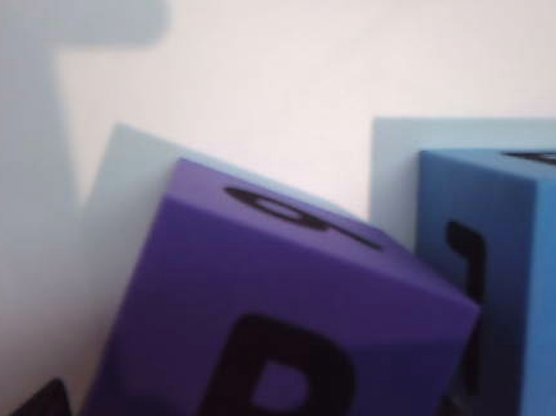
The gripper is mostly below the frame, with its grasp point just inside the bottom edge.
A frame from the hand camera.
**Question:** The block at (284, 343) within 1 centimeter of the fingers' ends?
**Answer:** Nope.

